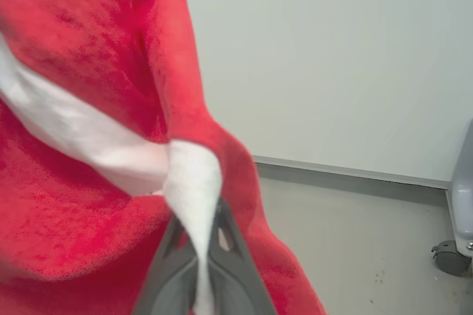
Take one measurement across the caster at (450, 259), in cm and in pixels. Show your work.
True size ≈ 7.6 cm
Endpoints: (438, 245), (466, 276)
Size in pixels = √((466 - 438)² + (276 - 245)²) = 42 px
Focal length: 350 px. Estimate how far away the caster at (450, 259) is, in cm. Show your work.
Distance from the camera = focal length × true size / size in pixels = 350 × 7.6 / 42 = 63.3 cm
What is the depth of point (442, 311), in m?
0.608
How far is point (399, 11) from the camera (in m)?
0.625
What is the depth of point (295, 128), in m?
0.839
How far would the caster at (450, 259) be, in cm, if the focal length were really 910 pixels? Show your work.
Distance from the camera = focal length × true size / size in pixels = 910 × 7.6 / 42 = 164.7 cm
